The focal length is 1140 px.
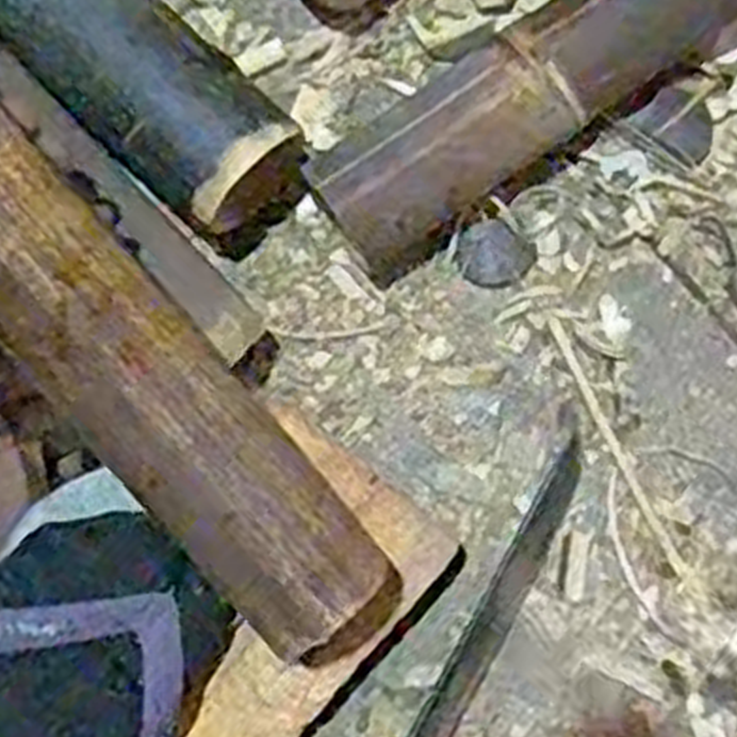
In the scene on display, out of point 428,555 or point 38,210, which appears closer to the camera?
point 38,210

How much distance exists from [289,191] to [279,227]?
1.9 centimetres

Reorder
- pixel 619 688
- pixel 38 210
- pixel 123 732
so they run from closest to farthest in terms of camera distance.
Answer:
pixel 38 210 < pixel 123 732 < pixel 619 688

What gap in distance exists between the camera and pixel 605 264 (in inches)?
22.17

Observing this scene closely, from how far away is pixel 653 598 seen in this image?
54.7cm

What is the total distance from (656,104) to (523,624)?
266 millimetres

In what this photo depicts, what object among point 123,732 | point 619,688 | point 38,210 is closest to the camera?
point 38,210

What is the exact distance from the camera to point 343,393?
1.844 ft

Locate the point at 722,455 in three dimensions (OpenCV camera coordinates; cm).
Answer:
(17.6, 4.3, 55.8)

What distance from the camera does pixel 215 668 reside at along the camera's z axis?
1.665 feet

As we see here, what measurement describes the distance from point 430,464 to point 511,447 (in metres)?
0.041

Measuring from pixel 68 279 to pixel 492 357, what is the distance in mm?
227

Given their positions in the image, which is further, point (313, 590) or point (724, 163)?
point (724, 163)

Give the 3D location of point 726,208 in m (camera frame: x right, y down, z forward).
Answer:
(0.179, -0.080, 0.558)

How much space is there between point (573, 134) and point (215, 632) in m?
0.282

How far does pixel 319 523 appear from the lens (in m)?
0.439

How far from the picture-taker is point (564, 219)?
1.855 feet

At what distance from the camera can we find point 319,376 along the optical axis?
0.562m

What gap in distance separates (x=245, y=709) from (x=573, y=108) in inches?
12.22

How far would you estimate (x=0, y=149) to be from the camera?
0.408 metres

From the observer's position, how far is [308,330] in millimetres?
565

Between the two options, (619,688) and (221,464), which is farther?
(619,688)

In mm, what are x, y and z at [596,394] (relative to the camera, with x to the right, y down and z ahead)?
(113, 13, 560)
